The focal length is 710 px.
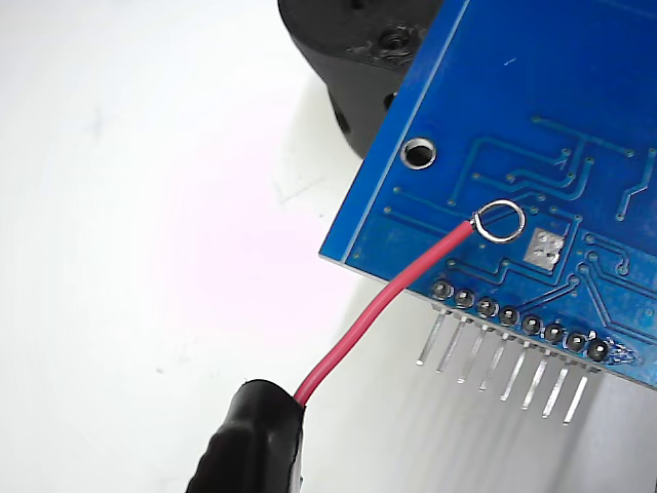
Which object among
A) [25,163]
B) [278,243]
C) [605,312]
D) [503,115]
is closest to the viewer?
[605,312]

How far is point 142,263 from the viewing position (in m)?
0.26

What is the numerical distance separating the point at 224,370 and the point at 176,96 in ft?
0.40

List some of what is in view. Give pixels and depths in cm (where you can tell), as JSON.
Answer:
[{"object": "ring terminal", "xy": [499, 220]}, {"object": "red wire", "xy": [390, 298]}, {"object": "circuit board", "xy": [575, 92], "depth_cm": 15.7}]

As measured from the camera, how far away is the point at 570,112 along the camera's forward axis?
0.511ft

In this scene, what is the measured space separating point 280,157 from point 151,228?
57mm

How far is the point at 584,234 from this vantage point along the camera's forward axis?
0.15m

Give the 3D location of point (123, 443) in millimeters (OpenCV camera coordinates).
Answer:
(-81, 70, 237)

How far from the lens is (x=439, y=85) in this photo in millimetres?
166

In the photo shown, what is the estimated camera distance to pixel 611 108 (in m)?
0.15

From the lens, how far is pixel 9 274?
27.6 cm

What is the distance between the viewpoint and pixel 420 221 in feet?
0.51

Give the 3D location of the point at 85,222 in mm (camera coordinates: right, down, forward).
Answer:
(-108, -11, 274)

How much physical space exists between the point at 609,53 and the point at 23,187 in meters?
0.25

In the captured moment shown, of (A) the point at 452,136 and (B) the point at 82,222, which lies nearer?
(A) the point at 452,136

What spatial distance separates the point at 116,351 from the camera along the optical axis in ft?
0.82

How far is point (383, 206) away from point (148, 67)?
183 millimetres

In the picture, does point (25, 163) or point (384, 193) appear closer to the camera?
point (384, 193)
